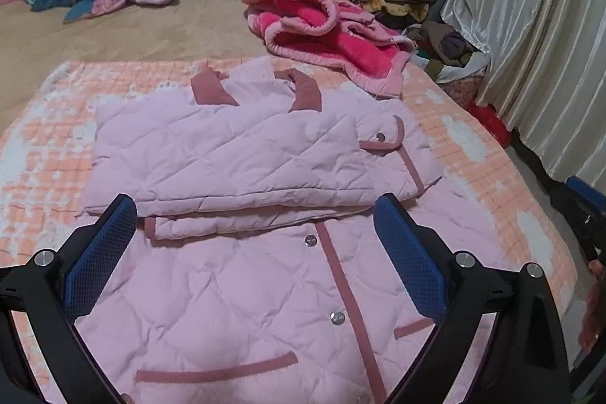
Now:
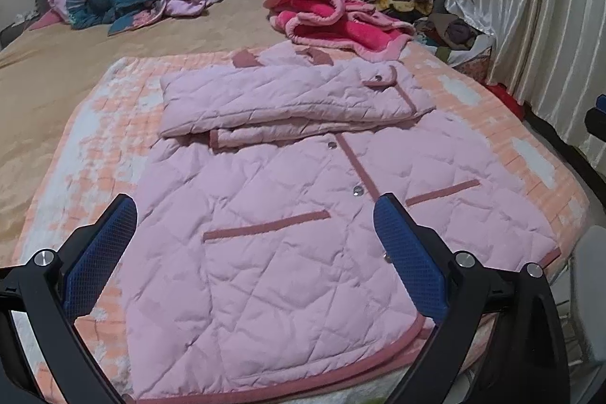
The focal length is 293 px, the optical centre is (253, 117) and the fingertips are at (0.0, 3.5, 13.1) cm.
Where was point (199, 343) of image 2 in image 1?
out of view
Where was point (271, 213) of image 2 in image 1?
[222, 355]
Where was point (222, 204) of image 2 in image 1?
[159, 334]
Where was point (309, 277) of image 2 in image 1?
out of view
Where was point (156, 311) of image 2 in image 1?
out of view
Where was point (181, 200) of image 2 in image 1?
[108, 319]
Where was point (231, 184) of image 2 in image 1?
[170, 304]
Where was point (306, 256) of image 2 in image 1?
out of view
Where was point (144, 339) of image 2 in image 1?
out of view
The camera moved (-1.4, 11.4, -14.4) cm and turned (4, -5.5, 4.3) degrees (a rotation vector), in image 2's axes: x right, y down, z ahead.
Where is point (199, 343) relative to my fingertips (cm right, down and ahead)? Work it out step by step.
In image 1: out of view, so can't triangulate
Estimated depth ≈ 20.4 cm
Right of the camera ≈ -4.9 cm
Down from the camera ≈ 20.6 cm
Offset = (right, down, depth) − fingertips = (-4.9, 20.6, 20.4) − (0.0, 3.5, 13.1) = (-4.9, 17.1, 7.3) cm
Would the fingertips close on that exact spot? no
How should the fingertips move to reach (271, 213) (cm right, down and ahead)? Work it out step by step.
In image 1: (222, 355)
Lens distortion: too large to triangulate
Estimated depth ≈ 32.2 cm
Right of the camera ≈ 2.1 cm
Down from the camera ≈ 11.0 cm
Offset = (right, down, depth) − fingertips = (2.1, 11.0, 32.2) − (0.0, 3.5, 13.1) = (2.1, 7.5, 19.1) cm
Would the fingertips close on that exact spot? no
